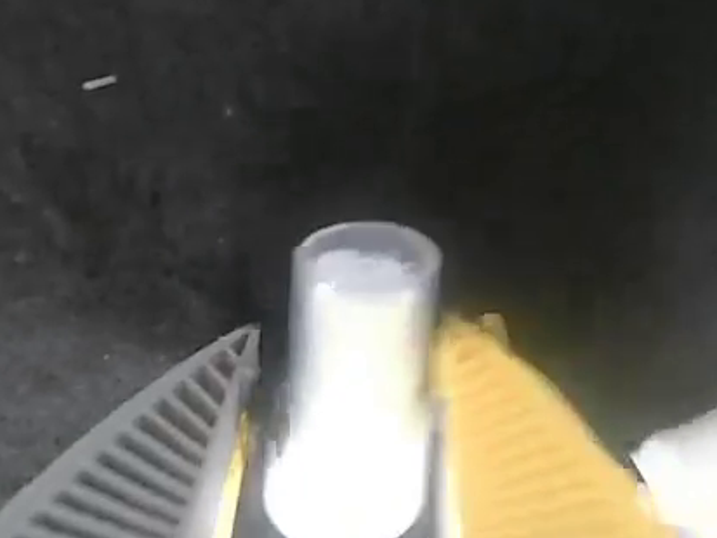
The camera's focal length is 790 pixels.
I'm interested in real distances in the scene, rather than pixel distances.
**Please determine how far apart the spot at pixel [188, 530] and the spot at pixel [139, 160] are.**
Approximately 53 millimeters.

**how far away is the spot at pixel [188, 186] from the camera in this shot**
Its depth is about 119 millimeters.

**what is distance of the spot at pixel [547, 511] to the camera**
About 95 millimeters.

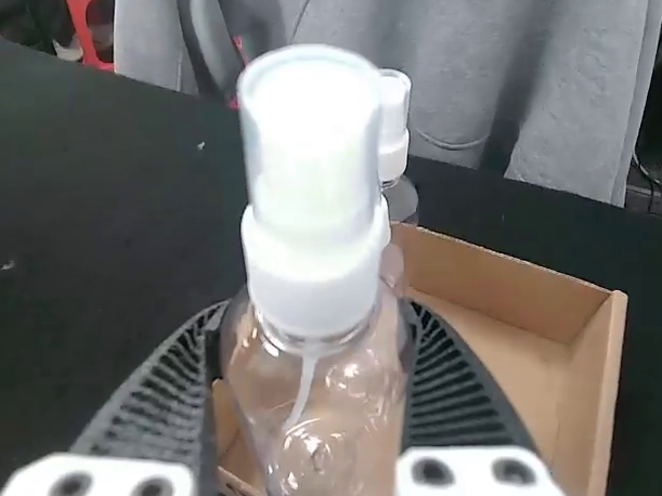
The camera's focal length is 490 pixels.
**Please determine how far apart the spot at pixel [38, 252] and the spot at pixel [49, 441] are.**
Approximately 136 millimeters.

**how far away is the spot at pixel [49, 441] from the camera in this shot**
Its depth is about 249 millimeters.

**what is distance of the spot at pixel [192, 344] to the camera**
About 100 millimeters.

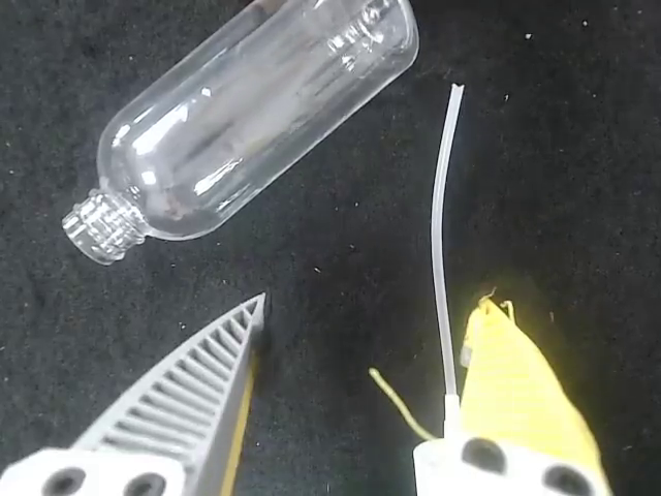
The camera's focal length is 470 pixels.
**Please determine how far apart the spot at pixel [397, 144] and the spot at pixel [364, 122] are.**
Approximately 14 millimeters.

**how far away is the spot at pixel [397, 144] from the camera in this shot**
Its depth is about 161 millimeters.

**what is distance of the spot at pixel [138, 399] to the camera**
About 94 millimeters.

